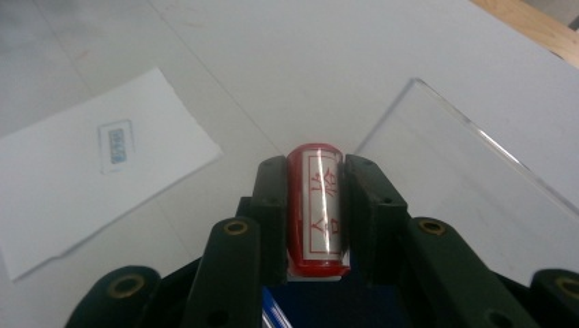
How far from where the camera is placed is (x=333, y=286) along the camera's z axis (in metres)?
0.167

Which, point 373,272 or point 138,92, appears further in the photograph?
point 138,92

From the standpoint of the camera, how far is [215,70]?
262 mm

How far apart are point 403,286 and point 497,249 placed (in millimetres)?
174

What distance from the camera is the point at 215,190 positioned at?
207 millimetres

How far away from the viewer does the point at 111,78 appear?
0.822 feet

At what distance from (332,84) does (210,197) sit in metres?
0.144

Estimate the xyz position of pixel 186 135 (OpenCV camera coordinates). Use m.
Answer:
(-0.078, -0.021, 0.227)

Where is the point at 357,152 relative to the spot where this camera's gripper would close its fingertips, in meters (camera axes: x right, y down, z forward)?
(0.044, -0.015, 0.118)

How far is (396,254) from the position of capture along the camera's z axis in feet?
0.248

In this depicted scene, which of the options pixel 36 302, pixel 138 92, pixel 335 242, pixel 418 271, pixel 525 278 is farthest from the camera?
pixel 138 92

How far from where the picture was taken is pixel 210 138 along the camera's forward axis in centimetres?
22.7

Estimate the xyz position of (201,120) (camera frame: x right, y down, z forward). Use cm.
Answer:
(-6.9, -3.4, 23.5)

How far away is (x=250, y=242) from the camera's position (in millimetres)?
65

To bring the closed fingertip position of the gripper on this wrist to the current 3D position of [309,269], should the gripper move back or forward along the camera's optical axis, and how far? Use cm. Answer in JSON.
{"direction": "back", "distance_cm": 2.7}

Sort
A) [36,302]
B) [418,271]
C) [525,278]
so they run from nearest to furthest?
[418,271] → [36,302] → [525,278]

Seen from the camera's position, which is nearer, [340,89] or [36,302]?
[36,302]

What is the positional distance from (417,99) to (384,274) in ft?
0.728

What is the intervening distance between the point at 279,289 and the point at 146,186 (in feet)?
0.375

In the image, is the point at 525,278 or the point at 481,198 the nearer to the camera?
the point at 525,278

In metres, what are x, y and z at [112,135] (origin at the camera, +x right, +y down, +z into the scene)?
(-0.133, -0.021, 0.222)

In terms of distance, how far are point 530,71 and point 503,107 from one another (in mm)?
66

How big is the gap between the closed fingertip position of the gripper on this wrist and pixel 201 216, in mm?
112

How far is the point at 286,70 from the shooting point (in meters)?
0.267

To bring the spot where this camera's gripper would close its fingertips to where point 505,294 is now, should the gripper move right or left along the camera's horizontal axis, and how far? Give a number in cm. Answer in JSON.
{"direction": "right", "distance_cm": 2.8}

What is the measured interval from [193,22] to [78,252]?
0.226 metres

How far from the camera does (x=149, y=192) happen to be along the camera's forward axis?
0.665ft
